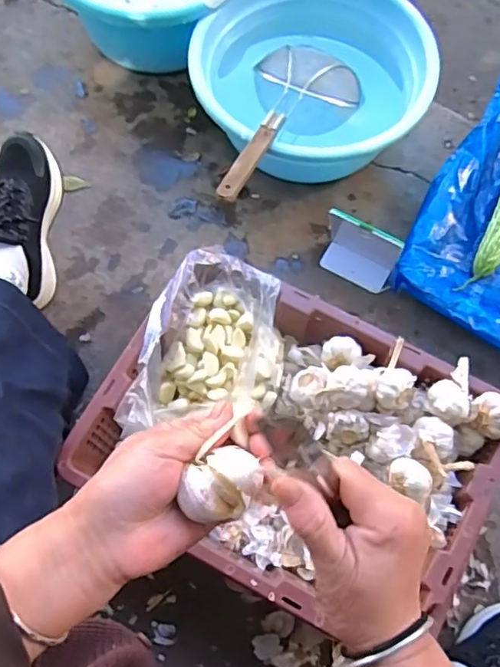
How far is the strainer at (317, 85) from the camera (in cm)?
82.5
